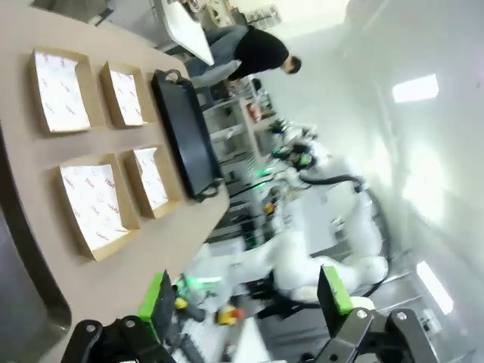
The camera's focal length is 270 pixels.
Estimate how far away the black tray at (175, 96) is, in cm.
84.7
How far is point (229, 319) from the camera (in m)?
1.005
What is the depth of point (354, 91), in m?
4.423
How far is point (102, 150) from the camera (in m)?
0.443
